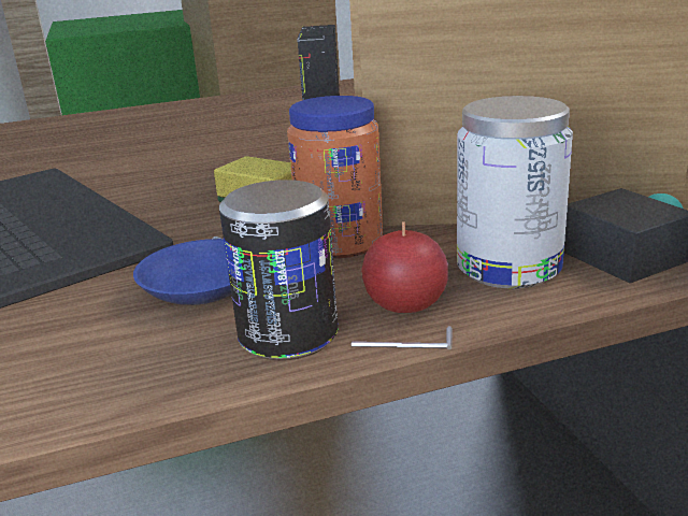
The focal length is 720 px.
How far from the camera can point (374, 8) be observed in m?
0.627

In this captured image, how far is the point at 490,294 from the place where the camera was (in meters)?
0.571

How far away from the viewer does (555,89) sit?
0.646 meters

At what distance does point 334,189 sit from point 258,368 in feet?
0.617

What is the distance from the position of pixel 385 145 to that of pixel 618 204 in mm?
215

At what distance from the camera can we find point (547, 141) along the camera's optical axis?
52.6 centimetres

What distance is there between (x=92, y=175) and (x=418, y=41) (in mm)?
493

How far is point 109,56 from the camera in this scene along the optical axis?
2037mm

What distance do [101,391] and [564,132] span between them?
0.380 meters

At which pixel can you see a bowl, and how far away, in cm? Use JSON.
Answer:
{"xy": [186, 273], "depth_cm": 62.9}

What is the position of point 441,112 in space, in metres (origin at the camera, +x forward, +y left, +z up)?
(0.662, -0.090, 0.134)

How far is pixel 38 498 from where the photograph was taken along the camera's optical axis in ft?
4.735

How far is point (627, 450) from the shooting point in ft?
4.423

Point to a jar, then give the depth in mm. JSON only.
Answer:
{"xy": [513, 189], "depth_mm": 536}

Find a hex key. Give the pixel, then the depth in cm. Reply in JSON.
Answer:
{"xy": [406, 344], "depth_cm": 50.5}

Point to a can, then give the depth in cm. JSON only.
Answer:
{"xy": [281, 268], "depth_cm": 46.7}

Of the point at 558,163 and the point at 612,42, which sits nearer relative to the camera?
the point at 558,163

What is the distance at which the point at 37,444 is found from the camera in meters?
0.434

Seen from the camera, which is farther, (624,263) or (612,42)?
(612,42)

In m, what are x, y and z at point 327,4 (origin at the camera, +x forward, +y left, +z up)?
(1.747, 0.040, 0.615)

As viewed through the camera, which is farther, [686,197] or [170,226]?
[170,226]
